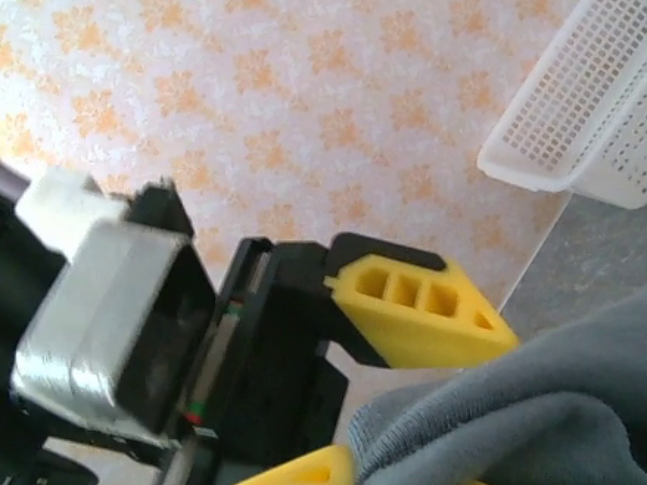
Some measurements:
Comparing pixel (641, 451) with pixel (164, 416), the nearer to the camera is pixel (641, 451).
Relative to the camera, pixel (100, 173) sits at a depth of 27.1 inches.
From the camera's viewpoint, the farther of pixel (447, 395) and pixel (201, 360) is pixel (201, 360).
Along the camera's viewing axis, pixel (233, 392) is 7.0 inches out.
